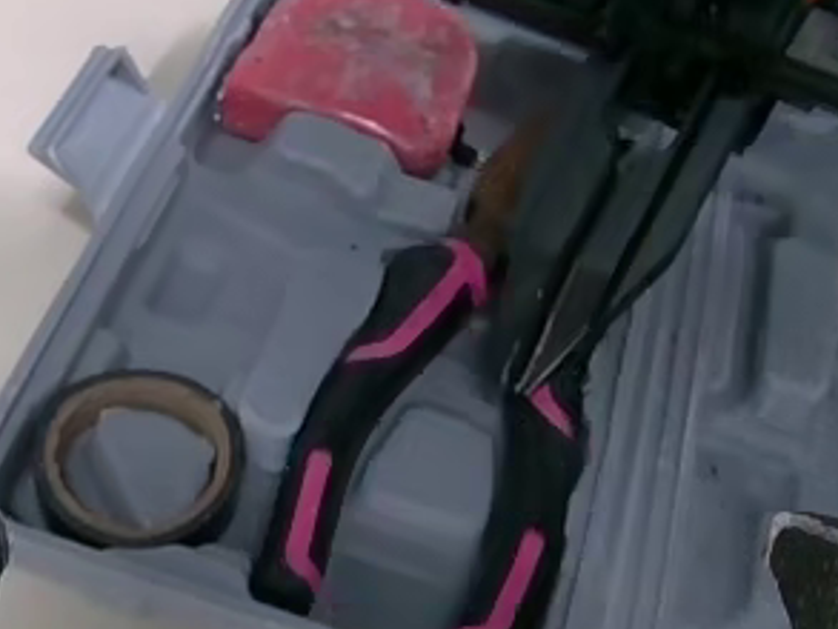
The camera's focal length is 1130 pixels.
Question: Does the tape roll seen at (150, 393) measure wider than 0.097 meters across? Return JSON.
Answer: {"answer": false}

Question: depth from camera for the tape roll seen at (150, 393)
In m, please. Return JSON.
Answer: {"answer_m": 0.237}

